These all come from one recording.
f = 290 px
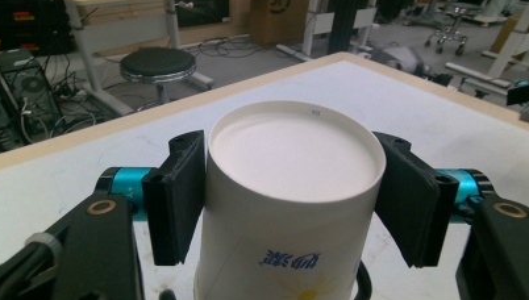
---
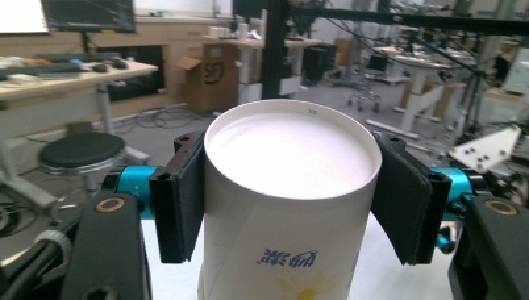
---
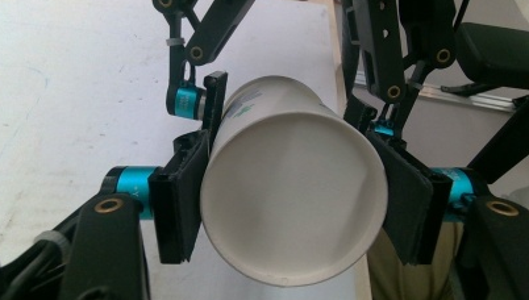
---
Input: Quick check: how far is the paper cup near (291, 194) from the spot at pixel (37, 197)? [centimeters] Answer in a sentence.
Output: It's about 24 centimeters.
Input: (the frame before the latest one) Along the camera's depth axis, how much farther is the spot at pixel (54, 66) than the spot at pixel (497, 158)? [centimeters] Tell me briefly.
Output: Roughly 103 centimeters.
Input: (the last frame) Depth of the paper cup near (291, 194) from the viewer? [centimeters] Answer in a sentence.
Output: It's roughly 8 centimeters from the lens.
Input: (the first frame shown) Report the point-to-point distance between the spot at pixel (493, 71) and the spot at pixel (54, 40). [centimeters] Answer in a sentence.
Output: It's about 351 centimeters.
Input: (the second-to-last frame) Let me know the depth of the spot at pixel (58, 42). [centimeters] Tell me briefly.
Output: 194 centimeters from the camera.
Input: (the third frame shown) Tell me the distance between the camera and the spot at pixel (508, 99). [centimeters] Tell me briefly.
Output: Maybe 115 centimeters.
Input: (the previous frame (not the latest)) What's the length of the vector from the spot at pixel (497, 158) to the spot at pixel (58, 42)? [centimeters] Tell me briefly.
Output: Roughly 246 centimeters in a straight line.
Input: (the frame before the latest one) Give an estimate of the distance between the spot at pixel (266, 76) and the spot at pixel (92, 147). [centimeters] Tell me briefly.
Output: Best guess: 90 centimeters.
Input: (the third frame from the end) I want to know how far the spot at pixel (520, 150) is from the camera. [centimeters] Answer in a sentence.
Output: Its depth is about 46 centimeters.
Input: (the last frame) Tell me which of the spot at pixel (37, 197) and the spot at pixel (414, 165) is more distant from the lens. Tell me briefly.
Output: The spot at pixel (37, 197), I'd say.
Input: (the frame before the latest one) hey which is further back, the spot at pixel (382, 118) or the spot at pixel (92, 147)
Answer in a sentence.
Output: I'd go with the spot at pixel (382, 118).
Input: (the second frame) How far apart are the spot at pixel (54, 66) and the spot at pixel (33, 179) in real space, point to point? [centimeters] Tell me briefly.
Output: Around 69 centimeters, point to point.
